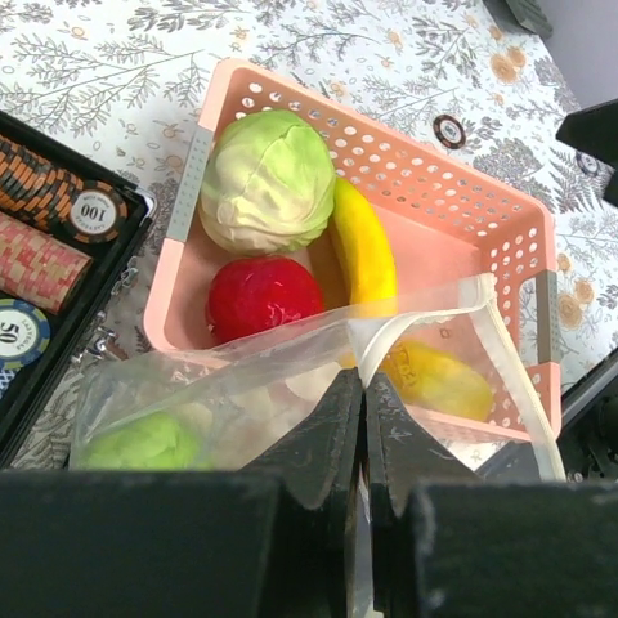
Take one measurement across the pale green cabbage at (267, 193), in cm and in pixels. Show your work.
Physical size ≈ 8.9 cm
Endpoints: (267, 111), (267, 252)
Size in the image = 252 - 111 = 141 px
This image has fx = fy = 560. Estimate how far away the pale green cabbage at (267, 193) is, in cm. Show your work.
Distance from the camera = focal length * physical size / size in the image = 560 * 8.9 / 141 = 35.3 cm
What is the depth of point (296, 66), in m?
0.499
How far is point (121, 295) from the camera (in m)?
0.360
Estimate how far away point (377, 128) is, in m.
0.407
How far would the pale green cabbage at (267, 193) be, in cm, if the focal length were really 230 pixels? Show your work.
Distance from the camera = focal length * physical size / size in the image = 230 * 8.9 / 141 = 14.5 cm
